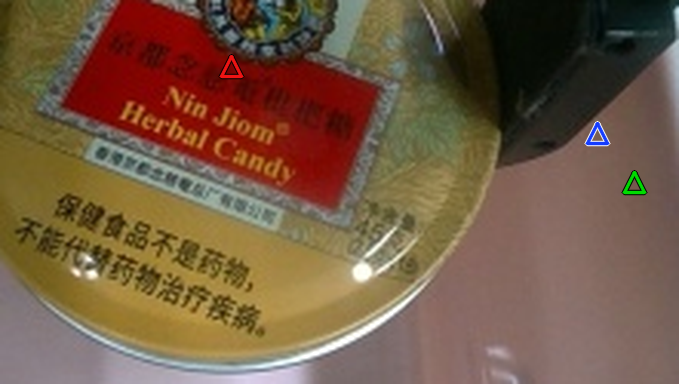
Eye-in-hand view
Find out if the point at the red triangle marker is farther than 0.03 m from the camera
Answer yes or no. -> Yes.
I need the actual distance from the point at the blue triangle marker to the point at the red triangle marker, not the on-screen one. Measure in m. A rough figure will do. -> 0.18
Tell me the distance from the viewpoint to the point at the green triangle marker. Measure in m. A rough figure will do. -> 0.23
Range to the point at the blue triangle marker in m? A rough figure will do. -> 0.23
